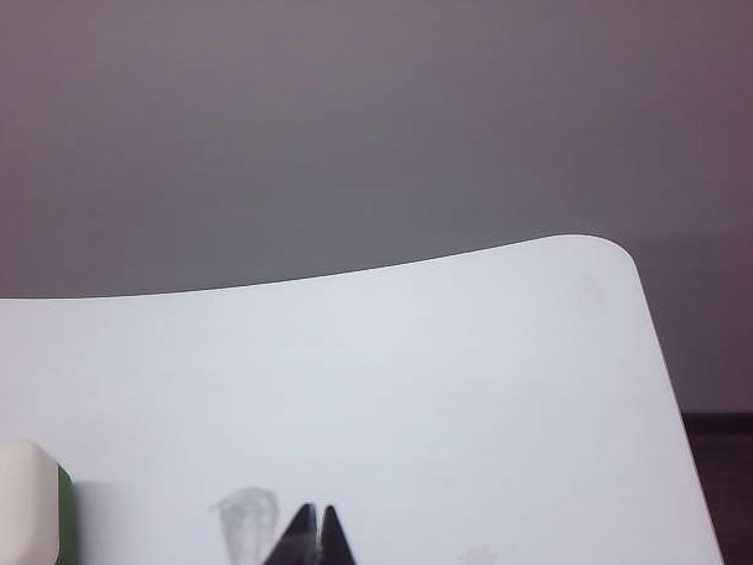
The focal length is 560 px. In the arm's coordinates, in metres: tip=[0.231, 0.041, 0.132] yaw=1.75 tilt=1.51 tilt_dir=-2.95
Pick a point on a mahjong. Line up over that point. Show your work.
Mahjong: pixel (16, 521)
Spot straight below the gripper: below the image
Error right in the image ≈ -0.219 m
Error up in the image ≈ 0.114 m
Image right, in the arm's axes = (cos(yaw), sin(yaw)) = (cos(1.75), sin(1.75)) = (-0.178, 0.984)
Image up, in the arm's axes = (-sin(yaw), cos(yaw)) = (-0.984, -0.178)
Move = error right × image right + error up × image up = -0.219 × (-0.178, 0.984) + 0.114 × (-0.984, -0.178) = (-0.073, -0.236) m
New position = tip + move = (0.231, 0.041) + (-0.073, -0.236) = (0.158, -0.195) m
Distance to move = √((-0.073)² + (-0.236)²) = 0.247 m
Lined up already (within 0.02 m)? 0.247 ≥ 0.02, so no
